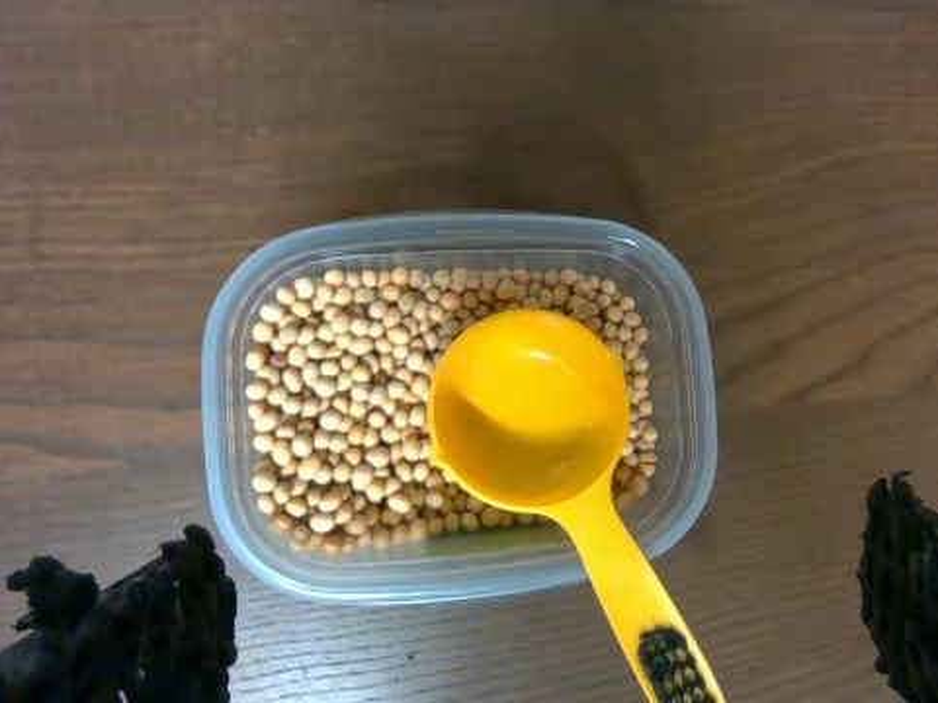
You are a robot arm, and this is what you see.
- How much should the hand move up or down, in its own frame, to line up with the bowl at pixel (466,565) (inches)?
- For the arm to point straight at the bowl at pixel (466,565), its up/down shift in the end effector's frame is 3.0 inches down.
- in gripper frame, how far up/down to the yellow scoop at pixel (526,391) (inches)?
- The up/down move of the end effector in its own frame that lines it up with the yellow scoop at pixel (526,391) is 1.2 inches down.
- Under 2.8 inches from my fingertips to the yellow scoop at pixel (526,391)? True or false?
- False
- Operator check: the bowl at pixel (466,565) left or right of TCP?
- From the hand's current position, the bowl at pixel (466,565) is to the left.
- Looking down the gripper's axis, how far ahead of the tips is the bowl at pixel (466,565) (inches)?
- The remaining forward travel before the fingers are even with the bowl at pixel (466,565) is 3.3 inches.
